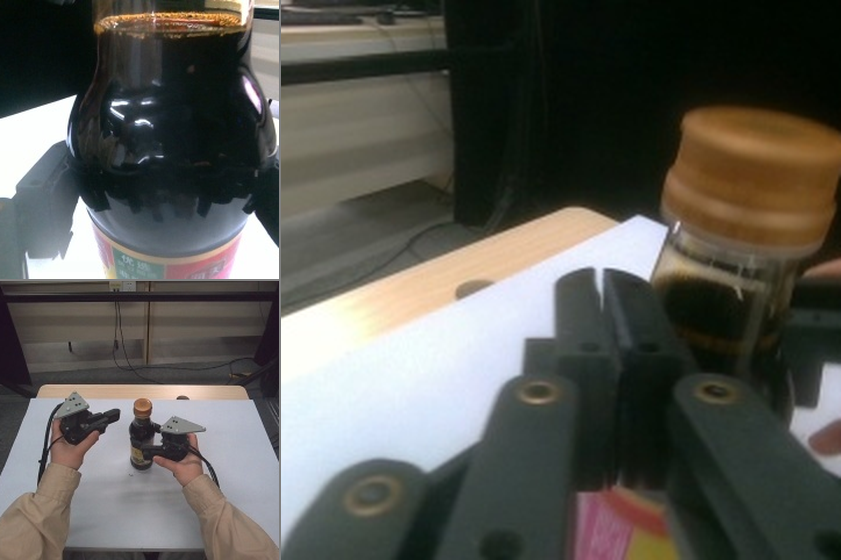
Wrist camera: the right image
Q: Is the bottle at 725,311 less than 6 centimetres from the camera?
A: Nope
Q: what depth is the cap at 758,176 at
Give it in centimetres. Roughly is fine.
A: 11
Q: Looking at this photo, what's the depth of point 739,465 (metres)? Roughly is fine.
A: 0.06
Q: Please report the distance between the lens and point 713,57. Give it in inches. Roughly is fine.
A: 40
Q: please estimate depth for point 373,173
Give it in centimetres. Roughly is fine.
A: 165
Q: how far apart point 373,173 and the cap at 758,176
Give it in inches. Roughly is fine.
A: 67
